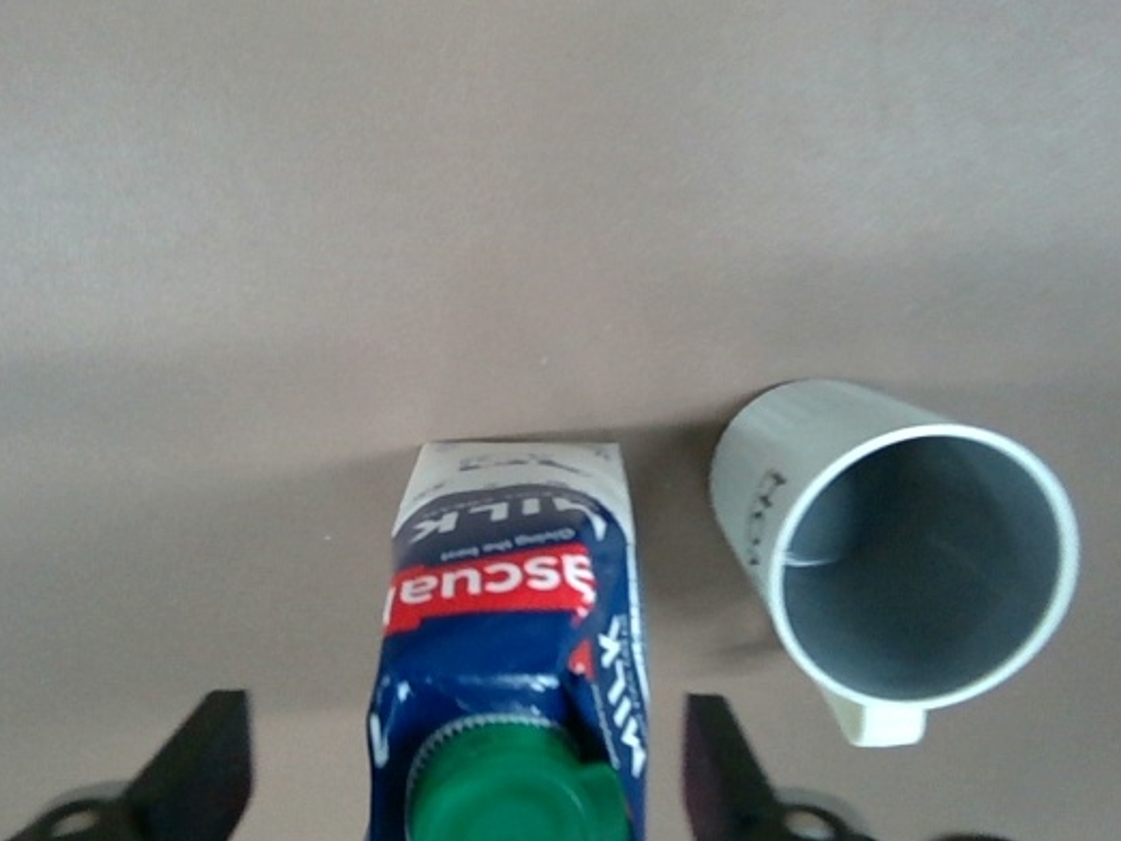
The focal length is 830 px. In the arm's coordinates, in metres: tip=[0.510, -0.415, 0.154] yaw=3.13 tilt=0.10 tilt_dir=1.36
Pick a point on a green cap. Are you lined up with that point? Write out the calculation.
Green cap: at (516, 839)
Going straight down, the gripper lands at: (466, 750)
Offset right in the picture ≈ 0.011 m
Offset up in the picture ≈ 0.008 m (as if seen from straight overhead; perspective puts the point's pixel below the landing spot)
Picture right, in the arm's axes = (cos(yaw), sin(yaw)) = (cos(3.13), sin(3.13)) = (-1.000, 0.012)
Picture up, in the arm's axes = (-sin(yaw), cos(yaw)) = (-0.012, -1.000)
Move = offset right × picture right + offset up × picture up = 0.011 × (-1.000, 0.012) + 0.008 × (-0.012, -1.000) = (-0.011, -0.008) m
Target = tip + move = (0.510, -0.415) + (-0.011, -0.008) = (0.499, -0.423) m
Distance to move = √((-0.011)² + (-0.008)²) = 0.014 m
Lined up (within 0.02 m)? 0.014 < 0.02, so yes
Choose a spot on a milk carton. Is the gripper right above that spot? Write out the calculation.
Milk carton: at (505, 715)
Going straight down, the gripper lands at: (466, 750)
Offset right in the picture ≈ 0.010 m
Offset up in the picture ≈ 0.023 m
Picture right, in the arm's axes = (cos(yaw), sin(yaw)) = (cos(3.13), sin(3.13)) = (-1.000, 0.012)
Picture up, in the arm's axes = (-sin(yaw), cos(yaw)) = (-0.012, -1.000)
Move = offset right × picture right + offset up × picture up = 0.010 × (-1.000, 0.012) + 0.023 × (-0.012, -1.000) = (-0.010, -0.023) m
Target = tip + move = (0.510, -0.415) + (-0.010, -0.023) = (0.500, -0.438) m
Distance to move = √((-0.010)² + (-0.023)²) = 0.025 m
Lined up (within 0.02 m)? 0.025 ≥ 0.02, so no
